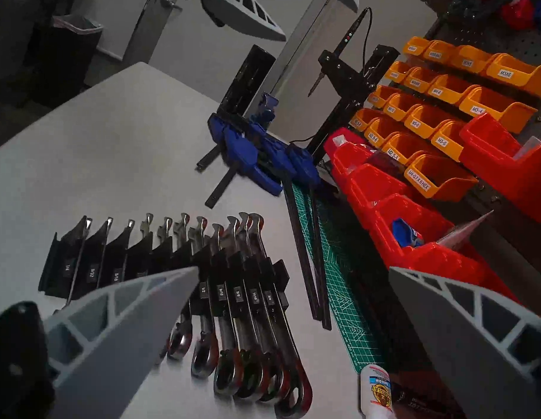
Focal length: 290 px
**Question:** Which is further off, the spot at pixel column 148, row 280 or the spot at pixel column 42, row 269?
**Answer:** The spot at pixel column 42, row 269.

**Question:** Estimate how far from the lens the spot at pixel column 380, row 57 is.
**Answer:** ~62.7 cm.

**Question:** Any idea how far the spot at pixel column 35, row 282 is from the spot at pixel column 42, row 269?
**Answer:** ~1.4 cm.

